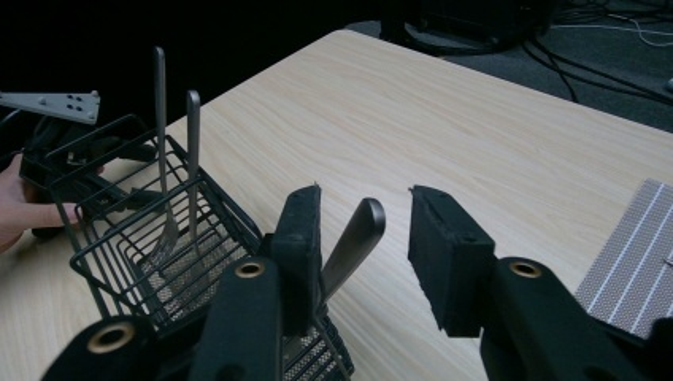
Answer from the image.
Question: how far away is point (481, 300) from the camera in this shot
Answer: Its depth is about 7.4 centimeters.

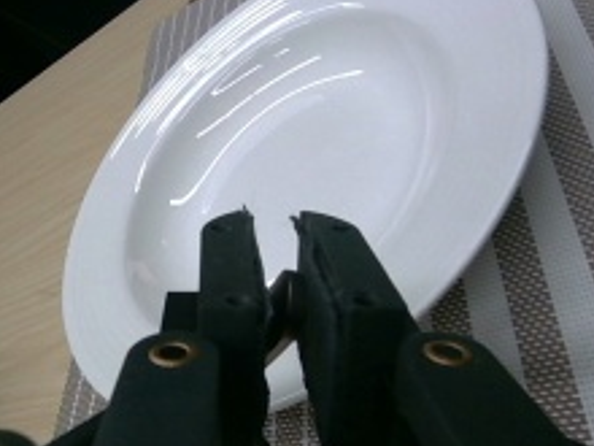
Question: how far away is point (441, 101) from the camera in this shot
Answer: Its depth is about 20.9 centimeters.

